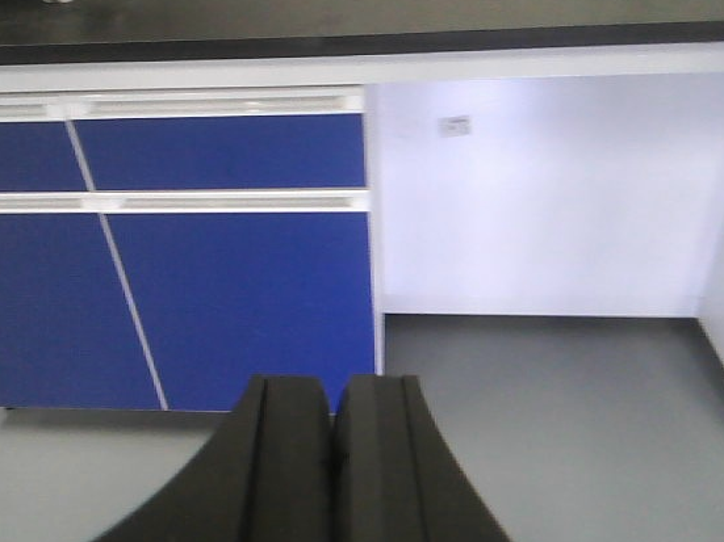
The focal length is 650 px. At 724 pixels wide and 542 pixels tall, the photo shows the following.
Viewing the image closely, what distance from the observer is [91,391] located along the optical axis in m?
1.153

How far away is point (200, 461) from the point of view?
0.087 metres

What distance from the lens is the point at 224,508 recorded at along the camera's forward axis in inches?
3.01

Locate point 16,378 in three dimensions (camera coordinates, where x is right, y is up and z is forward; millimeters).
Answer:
(-615, -192, 1144)

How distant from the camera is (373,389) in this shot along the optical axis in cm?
10.8

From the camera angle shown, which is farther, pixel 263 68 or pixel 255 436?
pixel 263 68

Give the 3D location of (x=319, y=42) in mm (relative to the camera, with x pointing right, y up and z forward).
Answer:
(-50, 273, 768)

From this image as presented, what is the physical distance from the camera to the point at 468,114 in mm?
1154

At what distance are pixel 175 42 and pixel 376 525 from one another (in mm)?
800

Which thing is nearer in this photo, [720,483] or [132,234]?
[132,234]

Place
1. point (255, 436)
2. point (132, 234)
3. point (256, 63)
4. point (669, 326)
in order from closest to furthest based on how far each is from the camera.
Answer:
point (255, 436), point (256, 63), point (132, 234), point (669, 326)

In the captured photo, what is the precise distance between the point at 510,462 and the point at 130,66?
0.960m

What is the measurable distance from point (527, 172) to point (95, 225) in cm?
75.3

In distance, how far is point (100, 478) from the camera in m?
1.237

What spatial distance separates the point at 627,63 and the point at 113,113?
2.071 feet

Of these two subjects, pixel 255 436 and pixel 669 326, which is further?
pixel 669 326

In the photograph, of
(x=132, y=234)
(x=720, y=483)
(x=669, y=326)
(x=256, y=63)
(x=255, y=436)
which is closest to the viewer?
(x=255, y=436)

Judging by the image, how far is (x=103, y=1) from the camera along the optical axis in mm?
933

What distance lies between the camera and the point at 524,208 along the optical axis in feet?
4.116

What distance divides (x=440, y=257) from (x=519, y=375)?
306 millimetres

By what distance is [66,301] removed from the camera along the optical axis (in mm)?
1043

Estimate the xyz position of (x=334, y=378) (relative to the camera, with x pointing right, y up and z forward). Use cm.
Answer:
(-4.6, -18.1, 108.8)

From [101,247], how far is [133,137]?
0.676 ft
